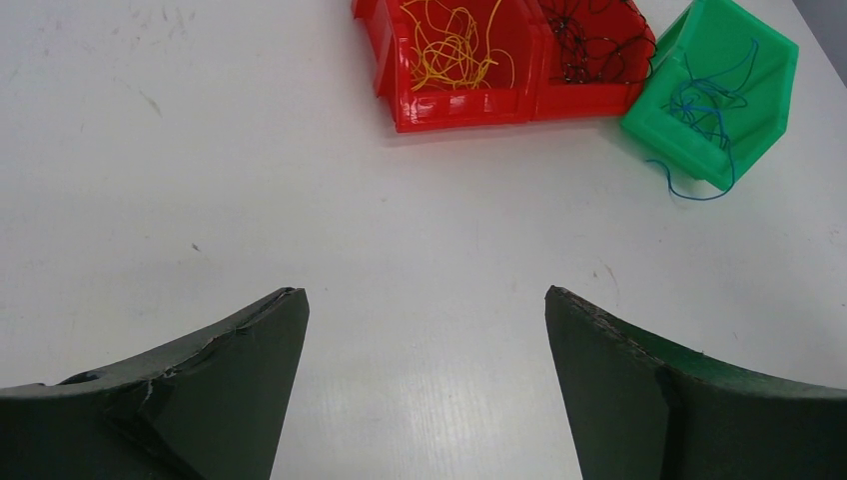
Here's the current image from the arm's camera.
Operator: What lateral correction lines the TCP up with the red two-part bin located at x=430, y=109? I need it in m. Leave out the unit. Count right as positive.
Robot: +0.002
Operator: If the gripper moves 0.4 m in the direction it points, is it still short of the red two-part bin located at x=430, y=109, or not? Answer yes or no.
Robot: No
